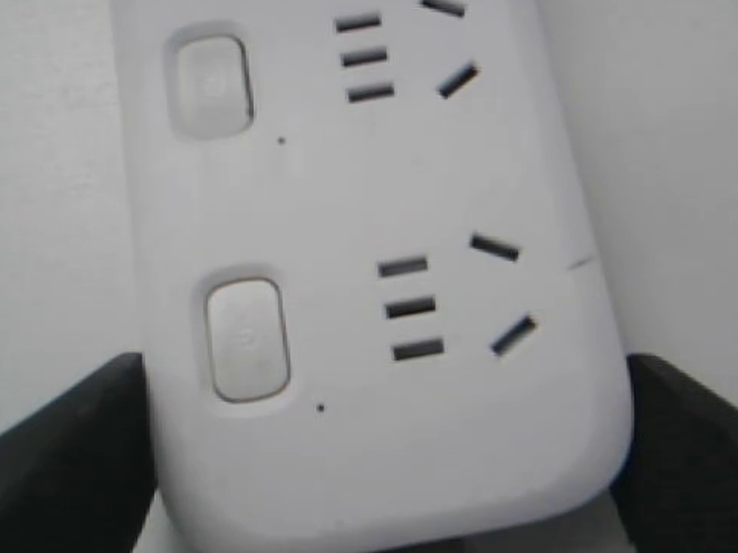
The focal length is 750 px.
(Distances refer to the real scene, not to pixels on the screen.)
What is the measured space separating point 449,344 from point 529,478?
0.075 feet

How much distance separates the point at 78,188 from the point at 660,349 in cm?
11.9

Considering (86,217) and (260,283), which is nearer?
(260,283)

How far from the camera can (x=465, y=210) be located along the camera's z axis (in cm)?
12.4

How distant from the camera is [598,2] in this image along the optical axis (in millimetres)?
159

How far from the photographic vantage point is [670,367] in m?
0.12

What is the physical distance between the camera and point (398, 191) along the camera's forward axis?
0.13 metres

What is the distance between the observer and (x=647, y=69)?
0.509 ft

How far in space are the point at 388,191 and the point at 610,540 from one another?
0.07 metres

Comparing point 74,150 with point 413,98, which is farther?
point 74,150

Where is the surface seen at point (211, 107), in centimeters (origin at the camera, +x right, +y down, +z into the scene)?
(-2.8, -3.0, 13.3)

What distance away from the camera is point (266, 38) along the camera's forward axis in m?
0.13

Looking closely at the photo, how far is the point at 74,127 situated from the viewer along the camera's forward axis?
0.16 metres

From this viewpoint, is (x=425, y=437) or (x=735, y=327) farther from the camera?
(x=735, y=327)

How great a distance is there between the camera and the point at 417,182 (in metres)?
0.13

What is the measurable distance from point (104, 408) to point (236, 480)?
2.3cm

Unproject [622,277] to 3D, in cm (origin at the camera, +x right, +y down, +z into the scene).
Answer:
(5.0, 0.0, 14.7)

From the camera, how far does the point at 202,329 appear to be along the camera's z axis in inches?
4.86

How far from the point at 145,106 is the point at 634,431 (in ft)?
0.33

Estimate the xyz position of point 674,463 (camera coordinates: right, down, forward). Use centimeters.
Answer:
(4.2, 2.6, 10.6)
